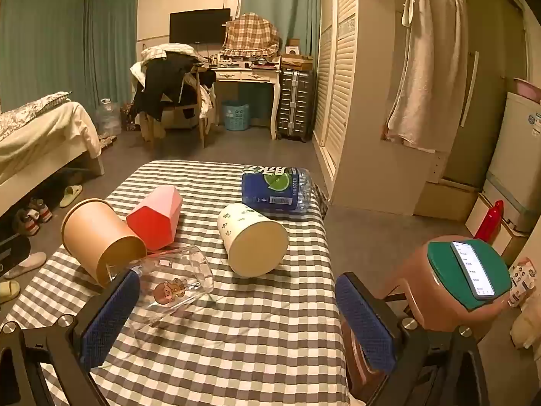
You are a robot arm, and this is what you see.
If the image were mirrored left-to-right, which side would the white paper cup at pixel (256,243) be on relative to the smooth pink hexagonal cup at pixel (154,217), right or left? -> left
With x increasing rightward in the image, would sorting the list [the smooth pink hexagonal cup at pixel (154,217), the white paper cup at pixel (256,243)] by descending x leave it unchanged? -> no
